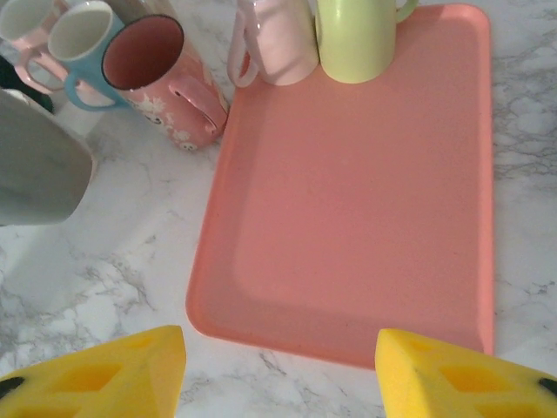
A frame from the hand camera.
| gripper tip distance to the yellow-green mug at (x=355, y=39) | 31.4 centimeters |
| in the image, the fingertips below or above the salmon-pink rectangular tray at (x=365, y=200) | below |
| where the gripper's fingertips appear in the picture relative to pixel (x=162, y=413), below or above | above |
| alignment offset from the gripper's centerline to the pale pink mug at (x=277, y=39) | left by 0.5 centimeters and up by 8.6 centimeters |
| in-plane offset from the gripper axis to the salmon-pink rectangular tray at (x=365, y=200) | right by 8.2 centimeters and down by 5.7 centimeters |
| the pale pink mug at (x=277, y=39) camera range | 34.3 centimeters |
